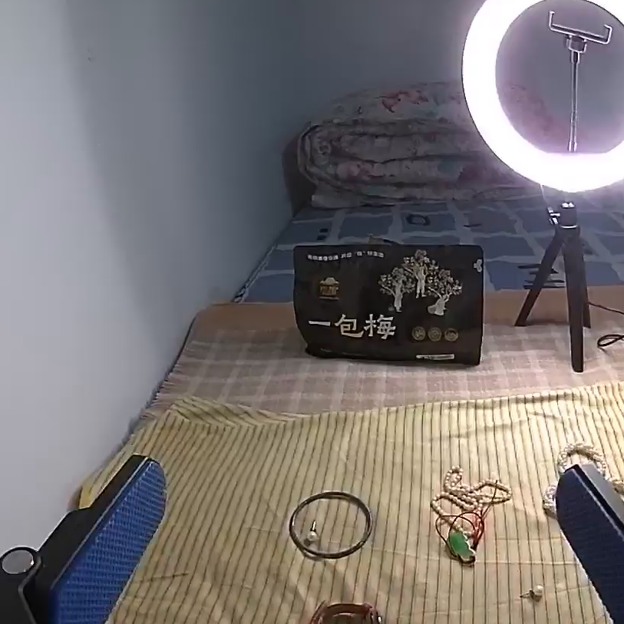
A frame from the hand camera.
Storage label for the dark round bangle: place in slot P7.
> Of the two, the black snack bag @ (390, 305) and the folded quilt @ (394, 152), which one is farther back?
The folded quilt
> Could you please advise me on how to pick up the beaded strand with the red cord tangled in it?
Lift it slowly and gently so that the strand and cord don't get pulled tight or snap.
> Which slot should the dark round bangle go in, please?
Slot P7
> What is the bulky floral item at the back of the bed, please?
A folded quilt
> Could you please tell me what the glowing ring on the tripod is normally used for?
Lighting for photos or videos
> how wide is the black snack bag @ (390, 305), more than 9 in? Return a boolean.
False
